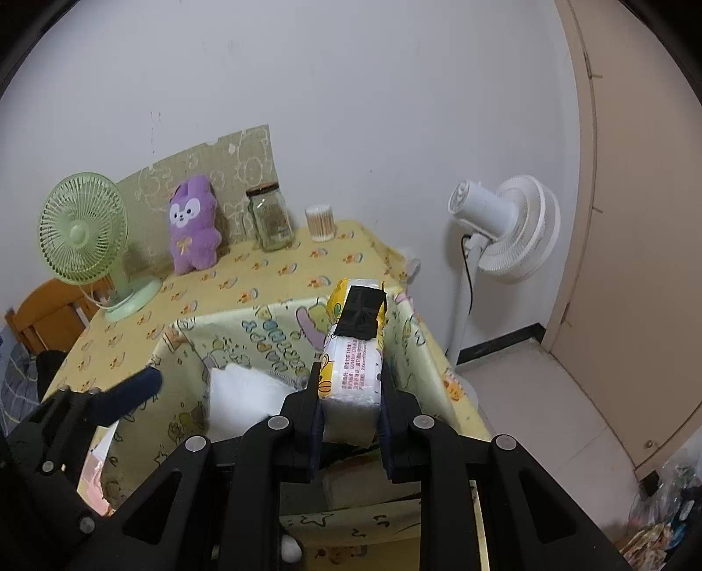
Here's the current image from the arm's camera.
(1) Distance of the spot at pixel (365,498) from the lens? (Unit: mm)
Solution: 100 mm.
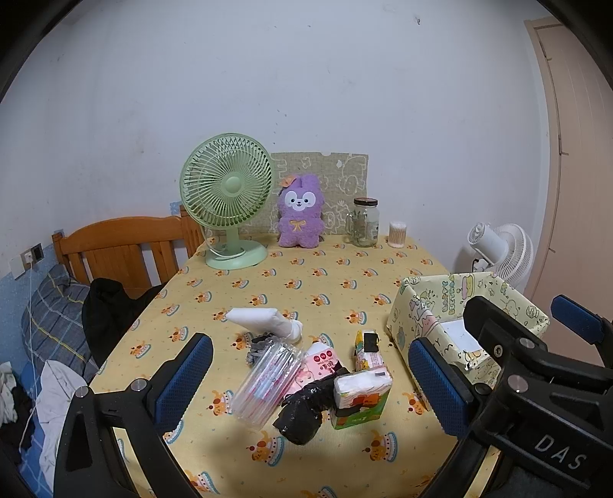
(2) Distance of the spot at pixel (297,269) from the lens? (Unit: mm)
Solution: 575 mm.
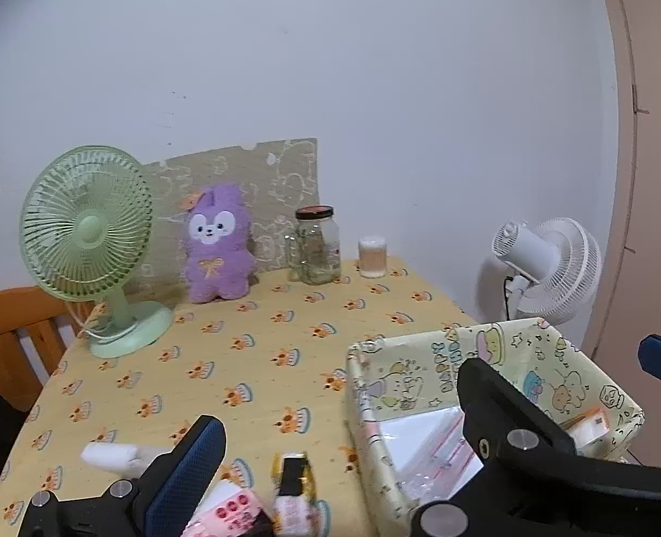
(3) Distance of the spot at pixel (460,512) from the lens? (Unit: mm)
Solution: 40 mm.
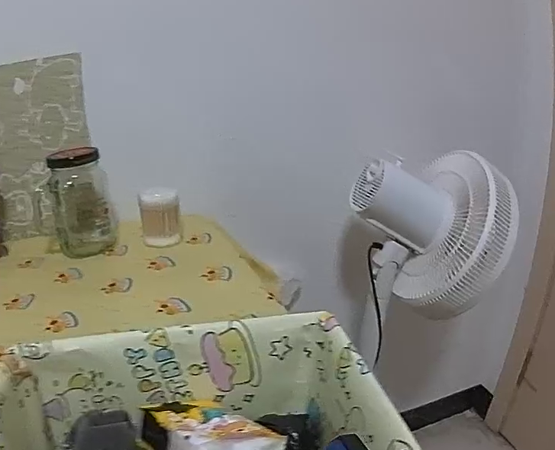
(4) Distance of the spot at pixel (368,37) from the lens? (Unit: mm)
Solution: 814 mm.
